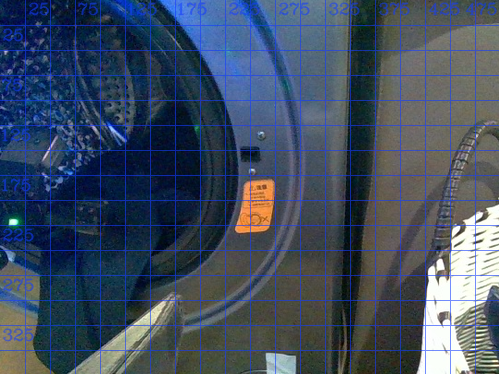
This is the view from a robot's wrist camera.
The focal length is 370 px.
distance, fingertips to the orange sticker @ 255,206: 28cm
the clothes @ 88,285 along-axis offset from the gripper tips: 26cm
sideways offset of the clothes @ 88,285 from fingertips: Left: 26cm
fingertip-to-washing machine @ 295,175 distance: 26cm
